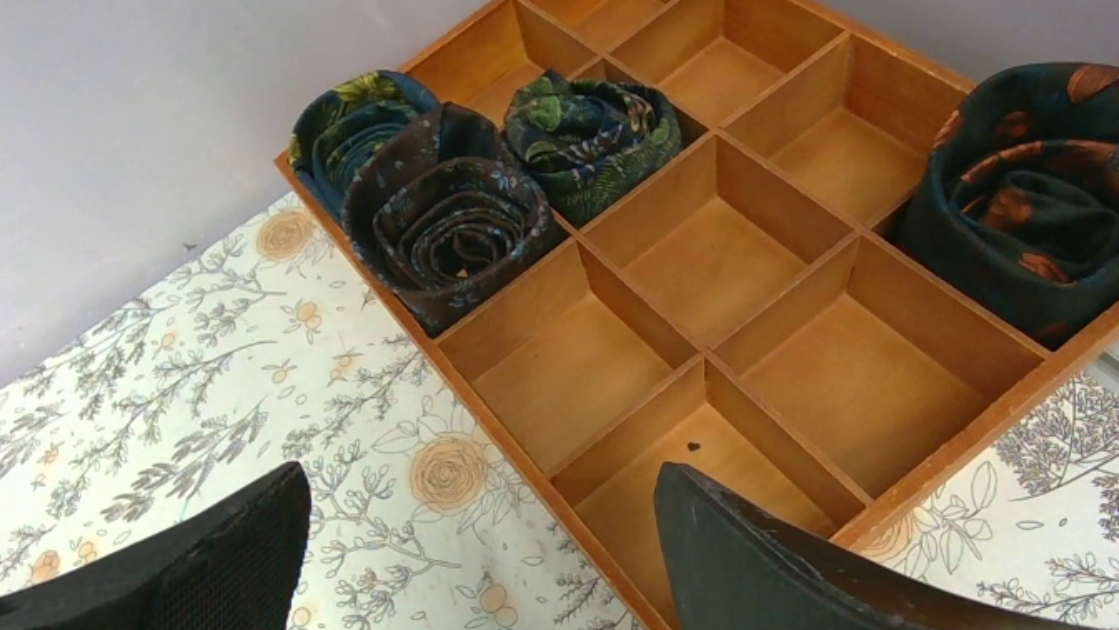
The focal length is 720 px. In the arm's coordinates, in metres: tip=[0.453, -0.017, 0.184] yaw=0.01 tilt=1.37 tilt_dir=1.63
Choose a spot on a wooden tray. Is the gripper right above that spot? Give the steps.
Wooden tray: at (728, 339)
Going straight down, the gripper lands at: (602, 627)
Gap right in the picture ≈ 0.066 m
Gap up in the picture ≈ 0.103 m
Picture right, in the arm's axes = (cos(yaw), sin(yaw)) = (cos(0.01), sin(0.01)) = (1.000, 0.010)
Picture up, in the arm's axes = (-sin(yaw), cos(yaw)) = (-0.010, 1.000)
Move = gap right × picture right + gap up × picture up = 0.066 × (1.000, 0.010) + 0.103 × (-0.010, 1.000) = (0.065, 0.104) m
New position = tip + move = (0.453, -0.017) + (0.065, 0.104) = (0.518, 0.087) m
Distance to move = √(0.065² + 0.104²) = 0.123 m
Lined up (within 0.02 m)? 0.123 ≥ 0.02, so no
